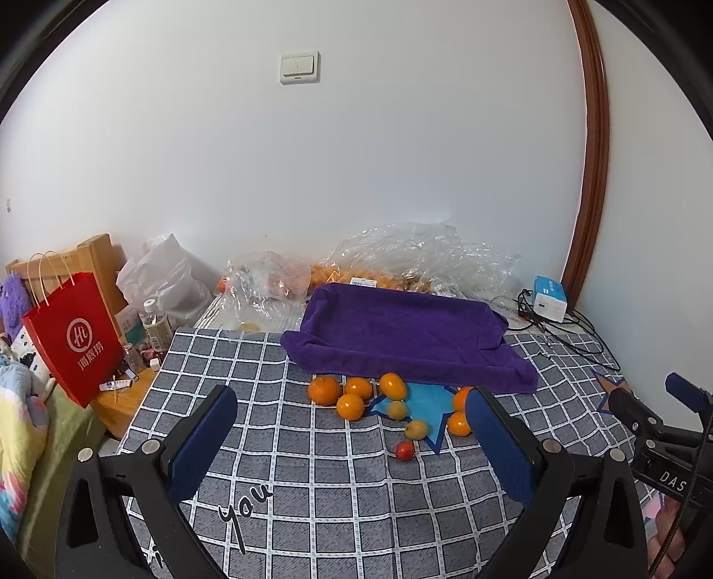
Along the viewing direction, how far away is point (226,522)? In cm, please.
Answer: 18.8
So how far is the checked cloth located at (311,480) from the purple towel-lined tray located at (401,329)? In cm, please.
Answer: 31.0
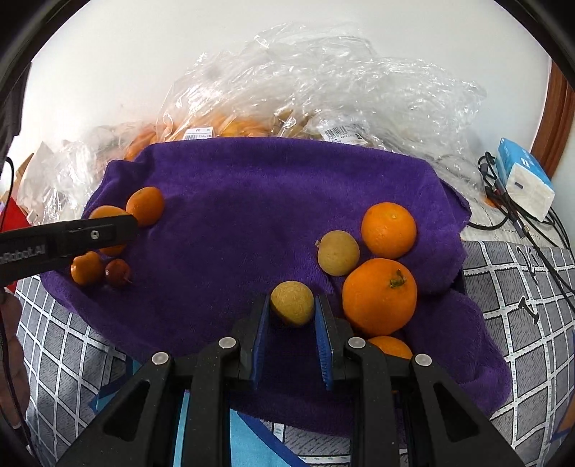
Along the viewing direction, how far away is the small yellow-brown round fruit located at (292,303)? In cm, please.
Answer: 11.1
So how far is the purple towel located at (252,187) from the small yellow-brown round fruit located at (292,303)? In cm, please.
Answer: 12.8
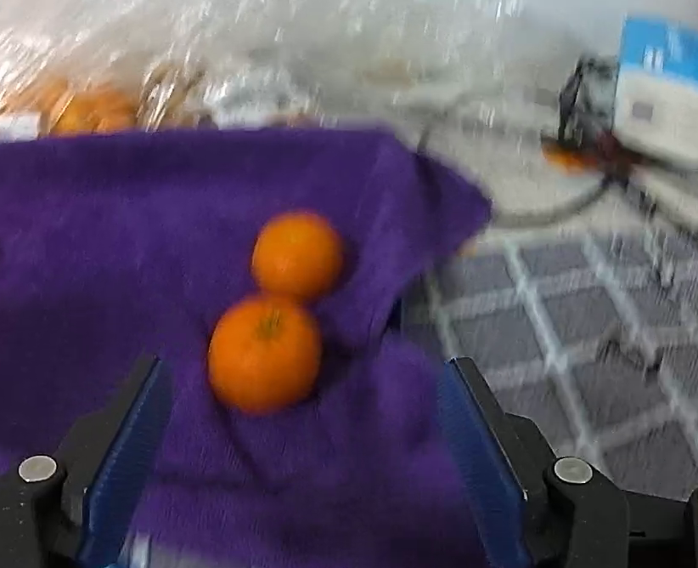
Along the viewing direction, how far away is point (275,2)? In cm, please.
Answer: 30.6
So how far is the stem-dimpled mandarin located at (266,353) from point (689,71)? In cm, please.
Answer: 32.6
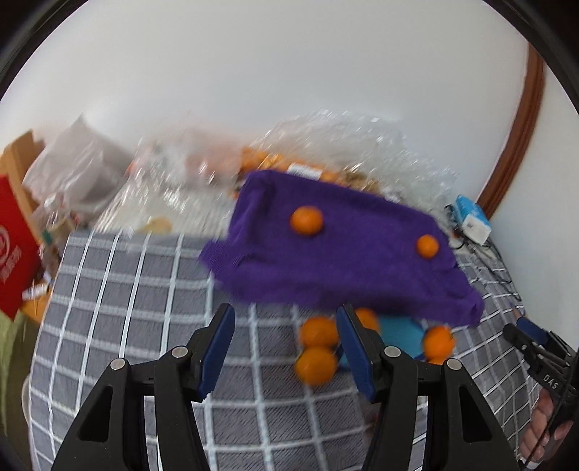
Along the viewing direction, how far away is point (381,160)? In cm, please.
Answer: 39.9
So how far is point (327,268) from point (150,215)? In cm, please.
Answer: 23.5
